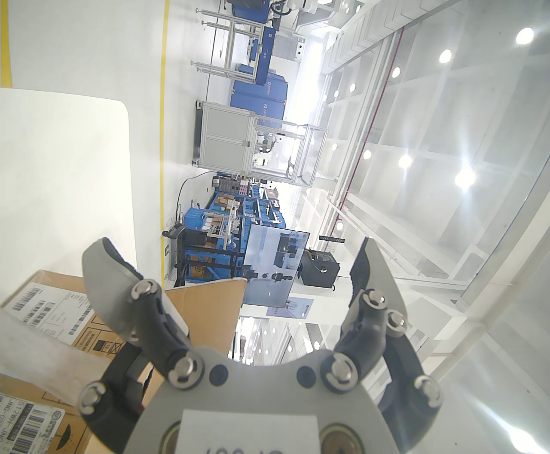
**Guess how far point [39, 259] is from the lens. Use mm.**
245 mm from the camera.

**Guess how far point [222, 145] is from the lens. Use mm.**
3044 mm from the camera.

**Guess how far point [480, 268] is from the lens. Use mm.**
2791 mm from the camera.

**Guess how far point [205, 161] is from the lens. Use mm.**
3114 mm from the camera.

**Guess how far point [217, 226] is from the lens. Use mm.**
3401 mm from the camera.

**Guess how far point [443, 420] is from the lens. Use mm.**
2625 mm from the camera.

